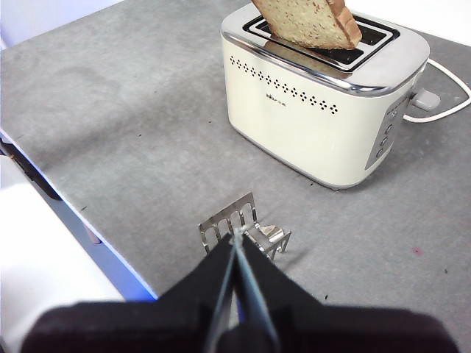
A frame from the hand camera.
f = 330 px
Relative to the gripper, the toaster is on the right.
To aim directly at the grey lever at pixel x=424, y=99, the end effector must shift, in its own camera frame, up.
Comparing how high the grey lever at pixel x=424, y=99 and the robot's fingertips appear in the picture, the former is higher.
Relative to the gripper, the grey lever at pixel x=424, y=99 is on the right.
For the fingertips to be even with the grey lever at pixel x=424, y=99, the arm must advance 0.28 m.
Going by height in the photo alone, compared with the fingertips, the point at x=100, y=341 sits lower.
